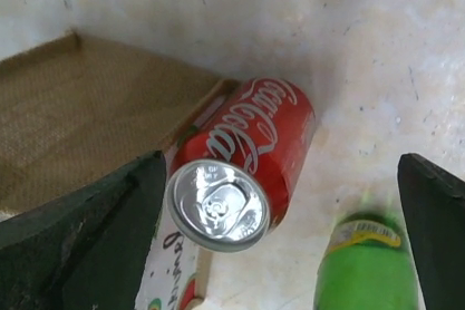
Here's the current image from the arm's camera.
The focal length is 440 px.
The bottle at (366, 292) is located 0.15 meters from the end effector's fingertips.
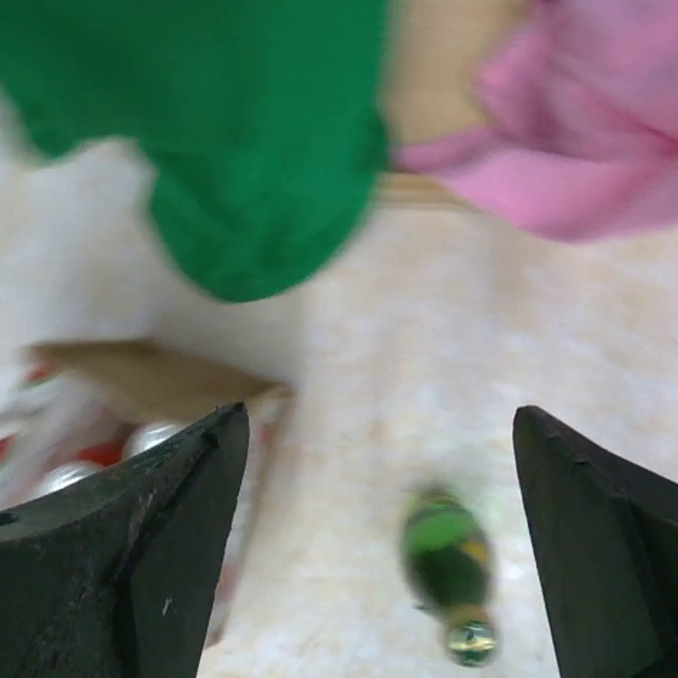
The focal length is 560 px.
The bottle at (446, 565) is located 0.24 meters from the end effector's fingertips.
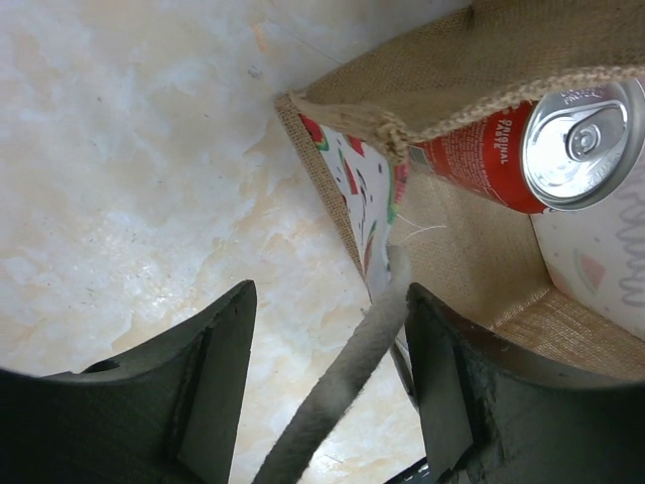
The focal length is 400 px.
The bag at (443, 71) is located 0.12 meters from the end effector's fingertips.
